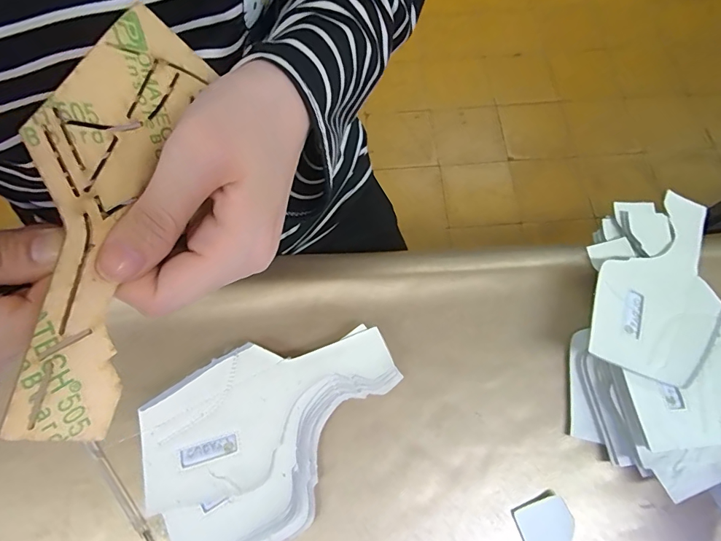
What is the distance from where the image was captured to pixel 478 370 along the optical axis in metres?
0.310

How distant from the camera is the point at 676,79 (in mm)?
1226

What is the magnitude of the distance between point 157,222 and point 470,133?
3.935ft

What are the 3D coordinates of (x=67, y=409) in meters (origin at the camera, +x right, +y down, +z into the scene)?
(-0.097, 0.046, 0.139)

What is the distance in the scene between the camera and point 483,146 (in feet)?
3.935

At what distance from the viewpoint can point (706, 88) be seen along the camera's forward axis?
3.819 feet

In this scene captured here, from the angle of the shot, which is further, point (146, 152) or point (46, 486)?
point (46, 486)

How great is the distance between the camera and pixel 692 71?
1234mm

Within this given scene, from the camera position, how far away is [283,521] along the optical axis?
25.2 cm

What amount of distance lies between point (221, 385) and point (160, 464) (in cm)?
5.7

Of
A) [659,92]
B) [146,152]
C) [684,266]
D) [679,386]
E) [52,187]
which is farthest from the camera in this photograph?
[659,92]

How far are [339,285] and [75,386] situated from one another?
0.678ft

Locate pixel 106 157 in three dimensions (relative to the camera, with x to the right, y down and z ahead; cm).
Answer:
(-9.1, -4.1, 15.2)

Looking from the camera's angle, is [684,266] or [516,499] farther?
[684,266]

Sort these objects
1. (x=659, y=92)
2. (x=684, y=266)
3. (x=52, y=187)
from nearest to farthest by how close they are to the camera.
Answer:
(x=52, y=187)
(x=684, y=266)
(x=659, y=92)

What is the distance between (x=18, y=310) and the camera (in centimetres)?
13.9

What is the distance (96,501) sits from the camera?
27.9 cm

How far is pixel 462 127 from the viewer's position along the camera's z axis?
1.221 m

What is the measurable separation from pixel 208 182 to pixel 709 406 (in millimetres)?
315

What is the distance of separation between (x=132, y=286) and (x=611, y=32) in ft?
5.378

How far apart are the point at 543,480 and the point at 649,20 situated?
1627 mm

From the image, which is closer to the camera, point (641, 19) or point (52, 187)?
point (52, 187)

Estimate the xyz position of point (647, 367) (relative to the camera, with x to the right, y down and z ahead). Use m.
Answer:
(0.183, 0.062, 0.270)
